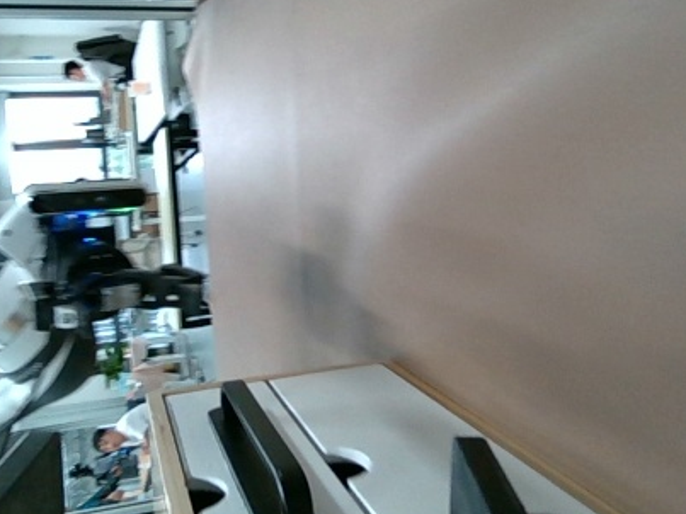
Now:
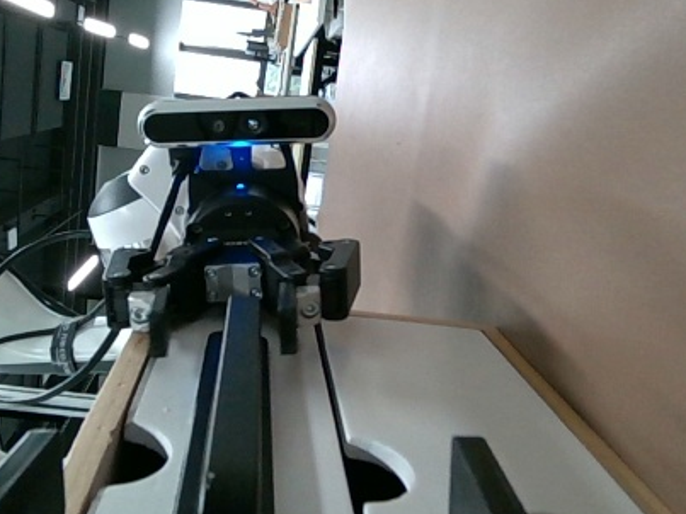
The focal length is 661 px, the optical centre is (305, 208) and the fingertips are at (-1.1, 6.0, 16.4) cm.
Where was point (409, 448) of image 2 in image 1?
[363, 446]
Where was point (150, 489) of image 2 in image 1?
[227, 505]
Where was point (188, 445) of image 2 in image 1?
[234, 478]
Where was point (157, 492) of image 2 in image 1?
[232, 507]
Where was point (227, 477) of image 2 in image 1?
[286, 473]
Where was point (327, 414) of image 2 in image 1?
[303, 437]
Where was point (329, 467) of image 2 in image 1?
[320, 468]
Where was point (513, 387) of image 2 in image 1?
[414, 396]
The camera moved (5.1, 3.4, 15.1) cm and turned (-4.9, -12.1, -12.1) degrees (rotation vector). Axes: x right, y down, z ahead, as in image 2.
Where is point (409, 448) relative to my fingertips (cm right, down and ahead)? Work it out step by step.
Match in image 1: (363, 446)
Lens distortion: small
With the camera's turn undone = (363, 446) rotated by (4.9, 12.1, 12.1) degrees = (457, 412)
Parallax in x = 457 − 409 = 48 px
Pixels from centre = 457 − 305 = 152 px
Depth = (focal length × move right − pixels from centre × move ahead) / parallax = (661 × 5.1 − 152 × 15.1) / 48 = (3371.1 − 2295.2) / 48 = 1075.9 / 48 = 22.4 cm
Right of the camera = (x − centre x) × depth / focal length = (409 − 305) × 22.4 / 661 = 3.5 cm
Down from the camera = (y − centre y) × depth / focal length = (448 − 208) × 22.4 / 661 = 8.1 cm
Offset = (right, down, depth) − fingertips = (3.5, 8.1, 22.4) − (-1.1, 6.0, 16.4) = (4.6, 2.1, 6.0) cm
Between the fingers? no
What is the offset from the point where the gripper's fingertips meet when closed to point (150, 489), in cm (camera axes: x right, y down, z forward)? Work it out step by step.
Match in image 1: (227, 505)
Lens distortion: small
With the camera's turn undone = (227, 505) rotated by (4.9, 12.1, 12.1) degrees = (314, 429)
Parallax in x = 314 − 150 = 164 px
Pixels from centre = 314 − 305 = 9 px
Depth = (focal length × move right − pixels from centre × move ahead) / parallax = (661 × 5.1 − 9 × 15.1) / 164 = (3371.1 − 135.9) / 164 = 3235.2 / 164 = 19.7 cm
Right of the camera = (x − centre x) × depth / focal length = (150 − 305) × 19.7 / 661 = -4.6 cm
Down from the camera = (y − centre y) × depth / focal length = (489 − 208) × 19.7 / 661 = 8.4 cm
Offset = (right, down, depth) − fingertips = (-4.6, 8.4, 19.7) − (-1.1, 6.0, 16.4) = (-3.5, 2.4, 3.3) cm
Between the fingers? no
